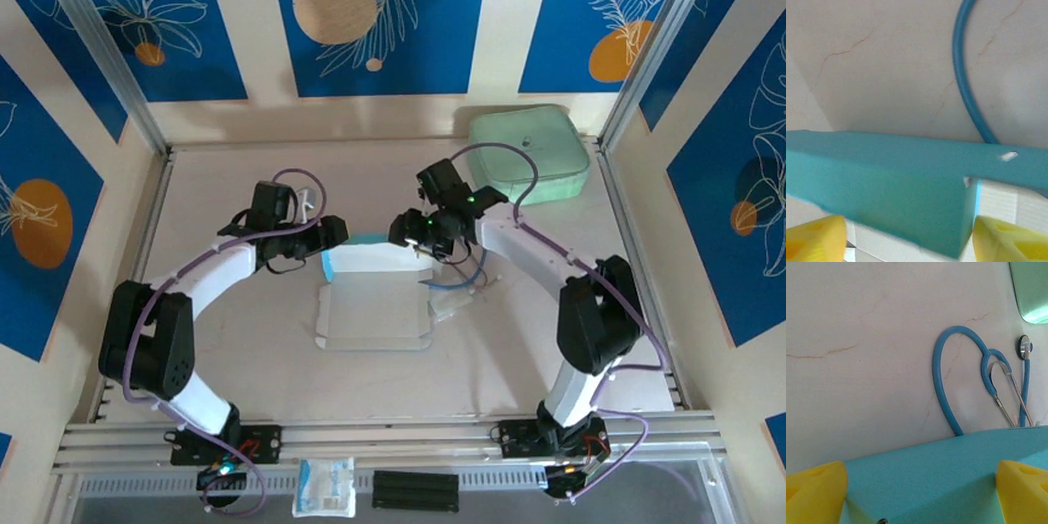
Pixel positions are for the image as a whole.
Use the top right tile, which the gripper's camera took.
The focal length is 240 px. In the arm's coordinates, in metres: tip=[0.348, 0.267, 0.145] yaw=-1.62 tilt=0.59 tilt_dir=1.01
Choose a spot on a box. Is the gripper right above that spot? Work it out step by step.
Box: pixel (895, 191)
Spot straight below the gripper: (910, 227)
Offset right in the picture ≈ -0.007 m
Offset up in the picture ≈ 0.015 m
Picture right, in the arm's axes = (cos(yaw), sin(yaw)) = (cos(-1.62), sin(-1.62)) = (-0.049, -0.999)
Picture up, in the arm's axes = (-sin(yaw), cos(yaw)) = (0.999, -0.049)
Move = offset right × picture right + offset up × picture up = -0.007 × (-0.049, -0.999) + 0.015 × (0.999, -0.049) = (0.015, 0.006) m
Goal = tip + move = (0.348, 0.267) + (0.015, 0.006) = (0.363, 0.273) m
Length of the move = √(0.015² + 0.006²) = 0.016 m
Lined up (within 0.02 m)? 0.016 < 0.02, so yes
